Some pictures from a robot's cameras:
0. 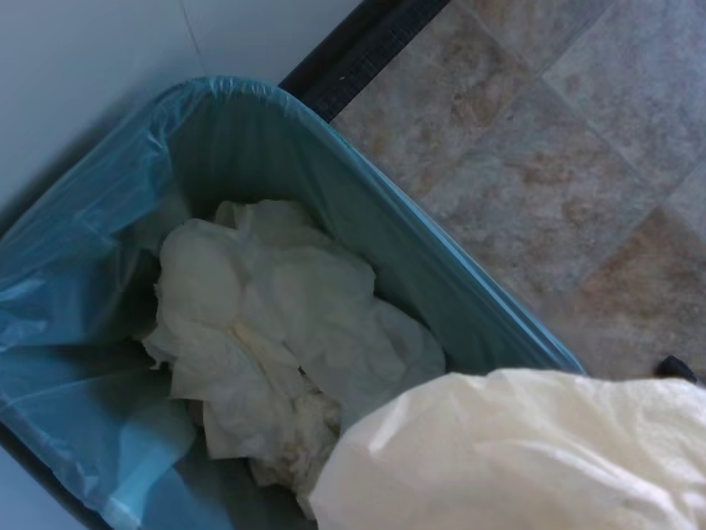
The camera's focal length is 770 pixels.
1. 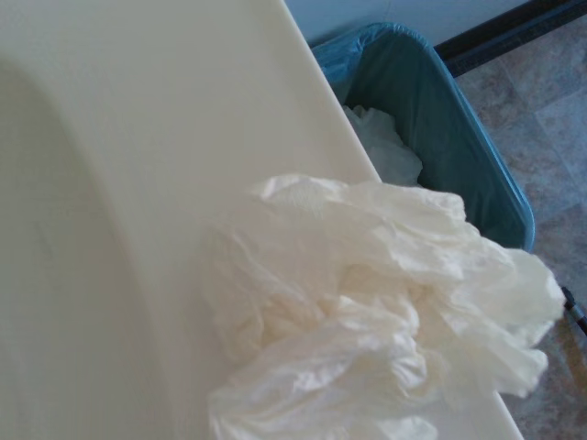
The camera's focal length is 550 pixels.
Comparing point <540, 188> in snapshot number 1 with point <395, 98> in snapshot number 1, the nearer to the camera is point <395, 98> in snapshot number 1.
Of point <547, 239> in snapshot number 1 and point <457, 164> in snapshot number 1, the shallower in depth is point <457, 164> in snapshot number 1.
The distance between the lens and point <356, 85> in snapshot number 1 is 82cm.
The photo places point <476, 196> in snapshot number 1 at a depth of 75cm.
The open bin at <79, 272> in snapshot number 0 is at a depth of 52cm.
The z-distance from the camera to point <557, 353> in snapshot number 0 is 48cm.
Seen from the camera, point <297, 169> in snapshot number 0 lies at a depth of 55cm.
